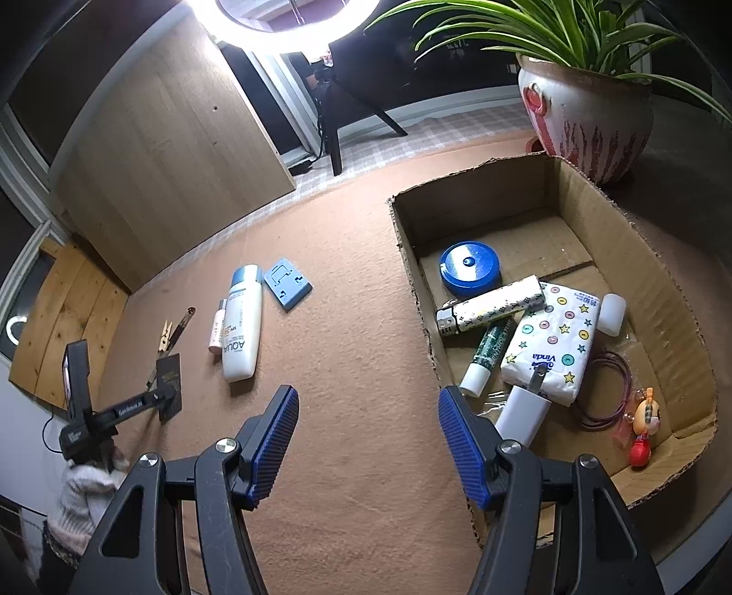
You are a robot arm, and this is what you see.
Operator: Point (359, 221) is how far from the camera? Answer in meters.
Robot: 0.321 m
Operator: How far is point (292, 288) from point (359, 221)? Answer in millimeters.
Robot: 112 mm
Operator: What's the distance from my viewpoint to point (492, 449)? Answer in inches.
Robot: 2.8 in
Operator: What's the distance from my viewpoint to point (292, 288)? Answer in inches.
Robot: 11.5 in
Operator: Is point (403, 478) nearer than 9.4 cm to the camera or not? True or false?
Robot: false
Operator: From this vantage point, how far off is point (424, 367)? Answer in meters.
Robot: 0.205 m
